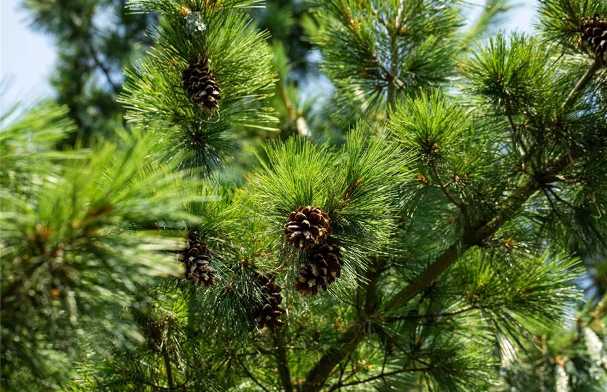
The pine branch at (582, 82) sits 128.3 cm from the camera.
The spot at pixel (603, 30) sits 123.8 cm from the camera.
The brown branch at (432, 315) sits 137.6 cm from the camera.
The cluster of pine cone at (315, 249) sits 109.5 cm from the camera.
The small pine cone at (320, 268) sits 107.9 cm from the camera.
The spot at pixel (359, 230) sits 111.1 cm from the camera.
